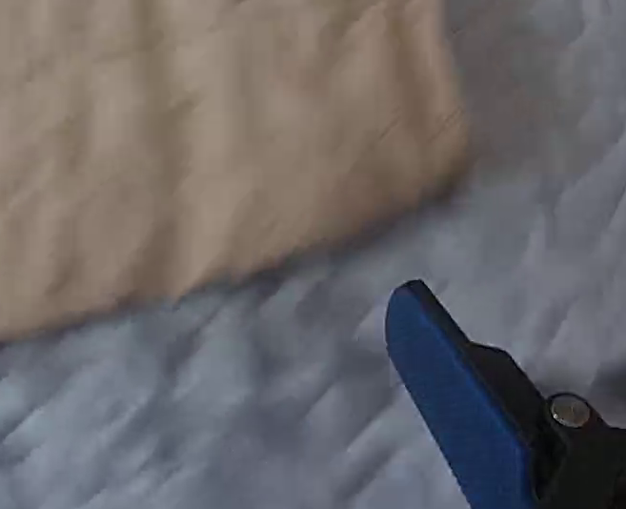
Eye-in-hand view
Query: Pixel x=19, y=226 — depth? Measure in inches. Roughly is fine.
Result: 6
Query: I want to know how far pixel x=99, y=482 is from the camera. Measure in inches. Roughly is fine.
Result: 6
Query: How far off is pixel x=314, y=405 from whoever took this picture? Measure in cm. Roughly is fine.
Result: 15
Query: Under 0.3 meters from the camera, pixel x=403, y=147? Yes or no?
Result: Yes
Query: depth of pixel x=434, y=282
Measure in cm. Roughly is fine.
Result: 17
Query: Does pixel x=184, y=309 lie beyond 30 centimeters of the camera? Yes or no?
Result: No
